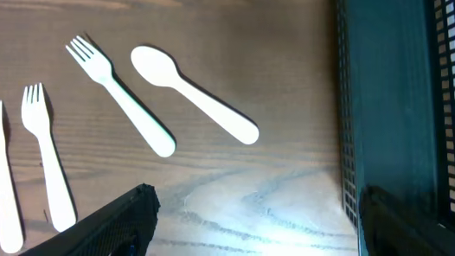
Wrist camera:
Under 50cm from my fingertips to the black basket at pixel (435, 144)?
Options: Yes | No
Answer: Yes
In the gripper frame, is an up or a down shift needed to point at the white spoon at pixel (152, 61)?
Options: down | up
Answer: down
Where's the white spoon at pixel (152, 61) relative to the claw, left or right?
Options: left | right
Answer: left
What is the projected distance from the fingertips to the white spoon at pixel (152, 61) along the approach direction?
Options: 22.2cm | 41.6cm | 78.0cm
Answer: 22.2cm
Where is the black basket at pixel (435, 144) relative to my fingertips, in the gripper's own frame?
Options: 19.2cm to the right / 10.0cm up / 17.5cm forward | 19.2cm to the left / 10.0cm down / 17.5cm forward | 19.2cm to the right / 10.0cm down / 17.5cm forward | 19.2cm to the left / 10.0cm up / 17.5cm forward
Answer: 19.2cm to the right / 10.0cm down / 17.5cm forward
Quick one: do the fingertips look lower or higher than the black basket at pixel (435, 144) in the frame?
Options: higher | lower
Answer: lower
